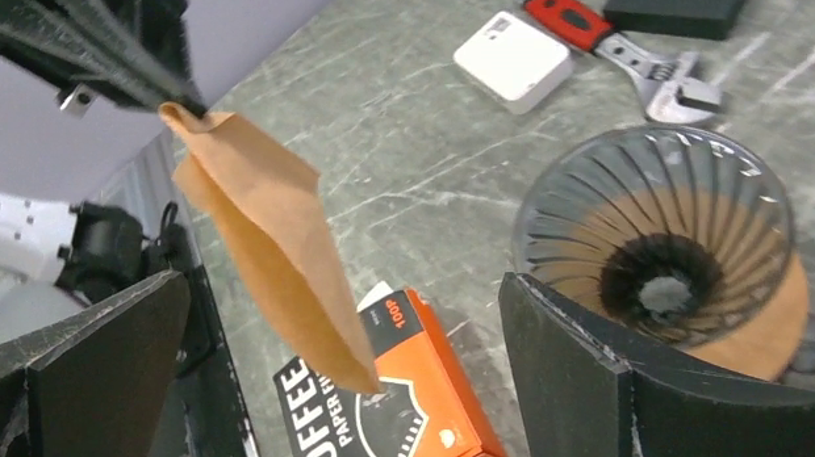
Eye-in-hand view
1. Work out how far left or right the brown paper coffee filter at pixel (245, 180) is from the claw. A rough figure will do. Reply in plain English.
Best guess: 0.04 m left.
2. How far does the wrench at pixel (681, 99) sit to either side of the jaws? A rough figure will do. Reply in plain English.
Something like 0.25 m right.
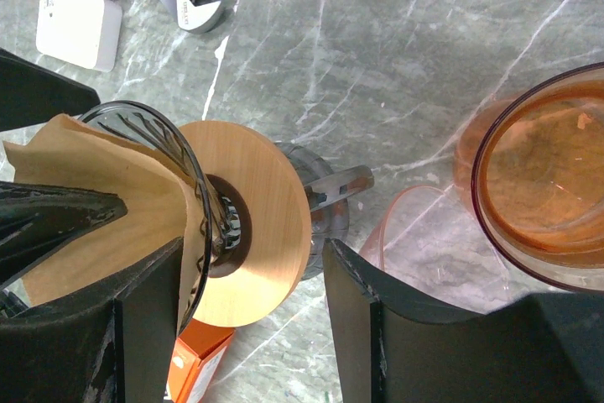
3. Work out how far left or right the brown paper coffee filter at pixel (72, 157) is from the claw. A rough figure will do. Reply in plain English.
Best guess: 0.08 m left.
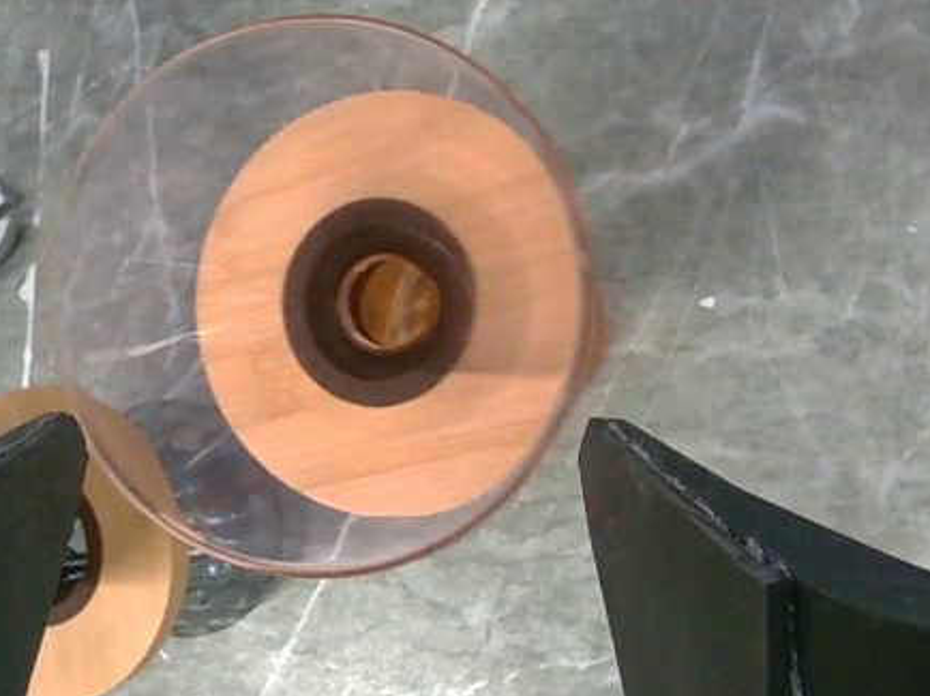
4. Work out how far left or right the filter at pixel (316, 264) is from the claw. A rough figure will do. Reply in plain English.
Best guess: 0.01 m left.
